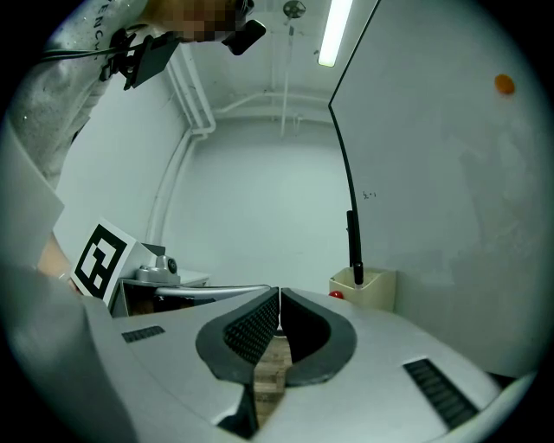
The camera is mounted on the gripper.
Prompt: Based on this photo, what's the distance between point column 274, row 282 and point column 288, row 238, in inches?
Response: 23.4 inches

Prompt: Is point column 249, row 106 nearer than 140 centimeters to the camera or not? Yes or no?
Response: no

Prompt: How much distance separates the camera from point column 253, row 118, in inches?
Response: 83.3 inches

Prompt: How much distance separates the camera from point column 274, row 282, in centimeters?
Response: 156.8 centimeters

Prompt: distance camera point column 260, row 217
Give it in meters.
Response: 1.746 meters

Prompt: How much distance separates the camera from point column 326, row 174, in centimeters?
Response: 195.8 centimeters

